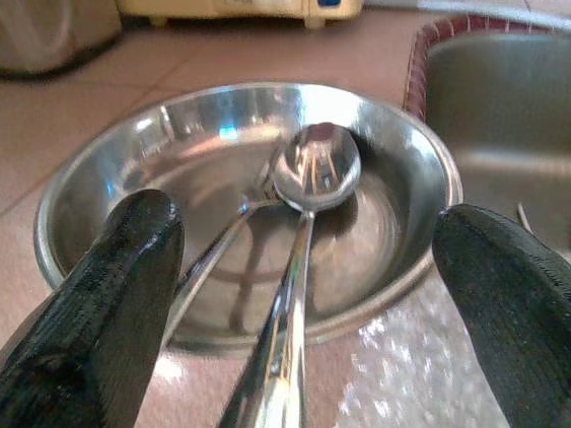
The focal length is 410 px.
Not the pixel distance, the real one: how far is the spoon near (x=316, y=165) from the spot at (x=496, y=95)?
31.1 cm.

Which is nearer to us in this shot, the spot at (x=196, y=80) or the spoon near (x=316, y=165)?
The spoon near (x=316, y=165).

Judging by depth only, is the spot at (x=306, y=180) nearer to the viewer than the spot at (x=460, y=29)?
Yes.

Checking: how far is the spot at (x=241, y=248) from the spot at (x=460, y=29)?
33.1 cm.

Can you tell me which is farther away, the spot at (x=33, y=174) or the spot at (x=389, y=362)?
The spot at (x=33, y=174).

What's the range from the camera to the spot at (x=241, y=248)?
17.7 cm.

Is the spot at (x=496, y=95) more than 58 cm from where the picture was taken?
No.

